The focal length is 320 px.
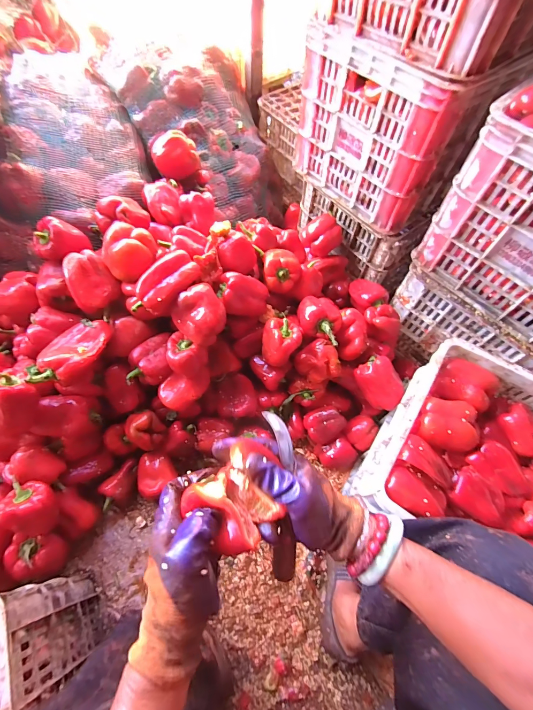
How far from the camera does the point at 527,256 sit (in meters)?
0.527

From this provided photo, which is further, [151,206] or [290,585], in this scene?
[151,206]

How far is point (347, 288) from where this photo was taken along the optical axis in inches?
33.93

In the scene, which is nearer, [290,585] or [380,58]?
[380,58]

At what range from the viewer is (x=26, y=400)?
1.862ft

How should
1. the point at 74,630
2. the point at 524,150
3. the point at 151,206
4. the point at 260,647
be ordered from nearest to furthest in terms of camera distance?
1. the point at 524,150
2. the point at 74,630
3. the point at 260,647
4. the point at 151,206

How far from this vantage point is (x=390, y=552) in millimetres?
296

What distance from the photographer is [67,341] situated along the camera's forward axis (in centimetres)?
60.9

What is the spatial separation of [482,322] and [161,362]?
0.667 meters

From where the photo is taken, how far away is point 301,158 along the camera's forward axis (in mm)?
799

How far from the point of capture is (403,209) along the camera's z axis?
0.682 m

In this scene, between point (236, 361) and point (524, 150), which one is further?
point (236, 361)

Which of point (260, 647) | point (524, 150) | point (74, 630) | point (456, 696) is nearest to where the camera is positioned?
point (456, 696)

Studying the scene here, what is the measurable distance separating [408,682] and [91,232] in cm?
91.9

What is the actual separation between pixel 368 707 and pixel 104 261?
97.7 cm

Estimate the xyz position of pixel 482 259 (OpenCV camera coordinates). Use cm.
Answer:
(39.5, -17.4, 58.0)

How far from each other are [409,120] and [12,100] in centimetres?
90.5

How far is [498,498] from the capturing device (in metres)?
0.523

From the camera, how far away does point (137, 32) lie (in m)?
0.856

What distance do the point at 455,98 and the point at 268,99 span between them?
0.688 meters

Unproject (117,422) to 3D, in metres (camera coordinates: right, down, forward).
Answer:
(-0.333, 0.150, 0.711)

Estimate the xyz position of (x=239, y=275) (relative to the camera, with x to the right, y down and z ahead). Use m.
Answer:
(-0.057, -0.168, 0.669)

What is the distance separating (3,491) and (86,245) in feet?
1.657
